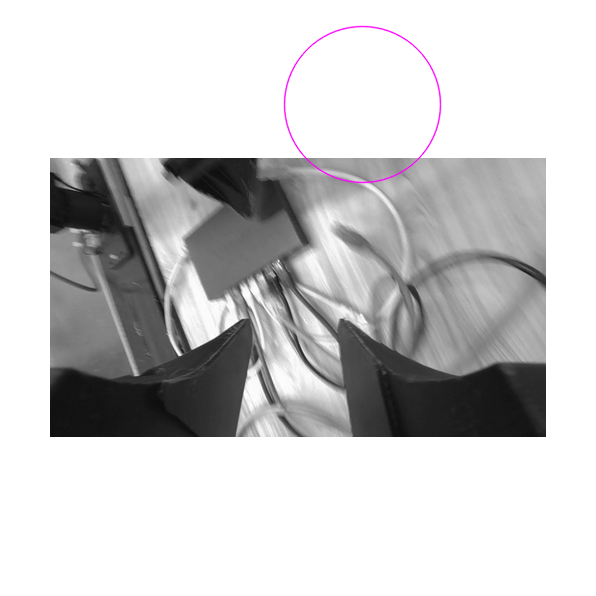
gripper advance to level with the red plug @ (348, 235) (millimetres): 147
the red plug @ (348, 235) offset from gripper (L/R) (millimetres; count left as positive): -59
